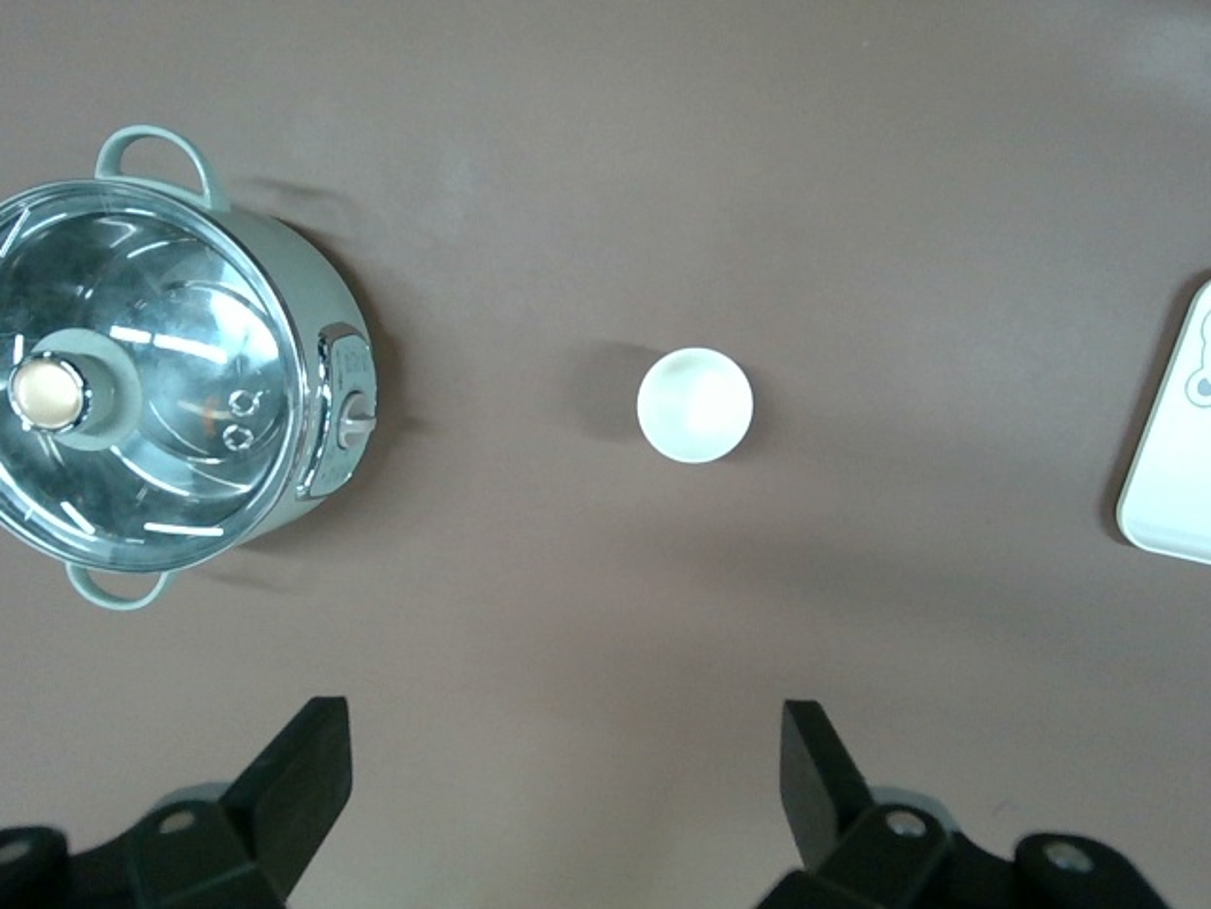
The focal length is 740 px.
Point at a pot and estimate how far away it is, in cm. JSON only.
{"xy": [186, 377], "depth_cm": 51.4}
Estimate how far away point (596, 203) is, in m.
0.551
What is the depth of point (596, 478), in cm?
58.9
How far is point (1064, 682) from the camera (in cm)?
60.8
